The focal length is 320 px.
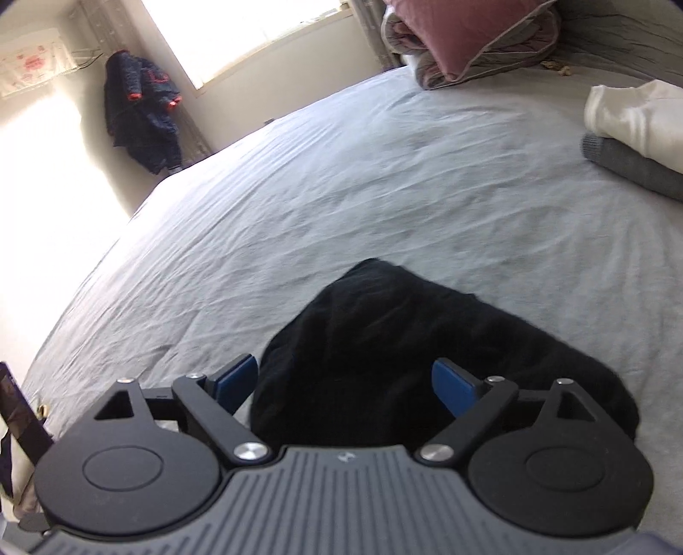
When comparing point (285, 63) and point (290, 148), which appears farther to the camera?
point (285, 63)

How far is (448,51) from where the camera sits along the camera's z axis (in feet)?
1.760

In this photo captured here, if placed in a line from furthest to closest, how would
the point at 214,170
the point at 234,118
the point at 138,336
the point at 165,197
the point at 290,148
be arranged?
the point at 234,118 > the point at 165,197 > the point at 214,170 > the point at 290,148 > the point at 138,336

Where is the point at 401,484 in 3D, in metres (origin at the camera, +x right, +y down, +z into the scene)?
(0.010, 0.036, 0.048)

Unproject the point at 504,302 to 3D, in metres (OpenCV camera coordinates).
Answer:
(0.122, 0.015, 0.219)

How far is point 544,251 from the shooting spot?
23.3 cm

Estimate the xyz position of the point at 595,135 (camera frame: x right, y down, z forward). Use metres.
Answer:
(0.281, -0.165, 0.241)

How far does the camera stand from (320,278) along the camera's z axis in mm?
341

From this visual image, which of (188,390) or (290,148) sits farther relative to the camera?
(290,148)

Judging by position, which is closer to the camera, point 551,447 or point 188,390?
point 551,447

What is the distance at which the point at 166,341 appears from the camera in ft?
1.285

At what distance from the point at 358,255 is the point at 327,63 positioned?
7.535 ft

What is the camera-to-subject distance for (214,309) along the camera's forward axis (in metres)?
0.392

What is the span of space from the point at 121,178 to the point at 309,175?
7.241 feet

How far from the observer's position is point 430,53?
0.673m

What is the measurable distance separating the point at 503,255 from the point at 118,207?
2.499 m

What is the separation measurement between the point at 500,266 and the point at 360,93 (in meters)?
1.050

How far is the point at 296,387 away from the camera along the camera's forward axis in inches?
6.49

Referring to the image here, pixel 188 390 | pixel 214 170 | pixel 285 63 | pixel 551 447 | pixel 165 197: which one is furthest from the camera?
pixel 285 63

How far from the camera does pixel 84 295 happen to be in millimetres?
875

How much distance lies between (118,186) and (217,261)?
217.4 cm

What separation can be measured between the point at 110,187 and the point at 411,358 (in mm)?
2559

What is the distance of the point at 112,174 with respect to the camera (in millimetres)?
1836
